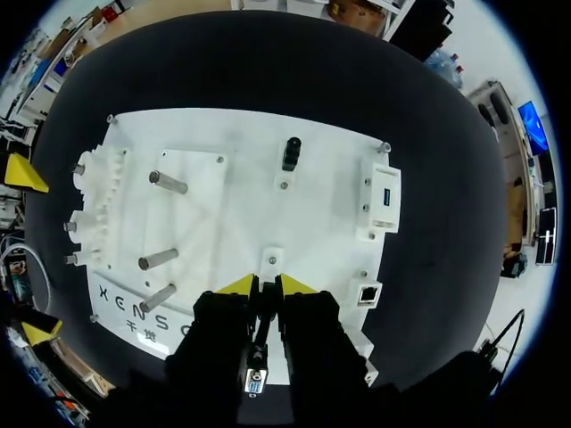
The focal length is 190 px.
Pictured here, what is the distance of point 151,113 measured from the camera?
0.14 metres

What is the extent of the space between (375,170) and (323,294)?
3.76 inches

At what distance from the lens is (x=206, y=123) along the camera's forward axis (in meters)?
0.14

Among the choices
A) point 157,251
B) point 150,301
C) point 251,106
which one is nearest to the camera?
point 150,301

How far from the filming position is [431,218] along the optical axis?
0.491 ft

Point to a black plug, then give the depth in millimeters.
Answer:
[292, 152], 100 millimeters

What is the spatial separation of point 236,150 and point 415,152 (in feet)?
0.59

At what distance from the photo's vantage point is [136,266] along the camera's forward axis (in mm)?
128

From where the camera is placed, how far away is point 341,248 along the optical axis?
137 mm

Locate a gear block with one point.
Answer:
(94, 201)

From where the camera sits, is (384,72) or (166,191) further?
(384,72)

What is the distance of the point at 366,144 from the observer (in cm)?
14.4

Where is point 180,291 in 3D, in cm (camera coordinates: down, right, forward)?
(6.6, -7.6, 12.7)

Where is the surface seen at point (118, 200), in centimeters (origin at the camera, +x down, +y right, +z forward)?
(-0.8, -14.6, 13.0)

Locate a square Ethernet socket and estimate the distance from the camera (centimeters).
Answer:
[370, 292], 12.0 centimeters

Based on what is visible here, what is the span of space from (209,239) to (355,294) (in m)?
0.12

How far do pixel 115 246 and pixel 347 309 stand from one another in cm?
21.7

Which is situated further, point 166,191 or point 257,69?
point 257,69

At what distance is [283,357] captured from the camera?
129mm

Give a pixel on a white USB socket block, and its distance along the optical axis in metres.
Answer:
(384, 197), 0.121 metres

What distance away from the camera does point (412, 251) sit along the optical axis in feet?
0.48
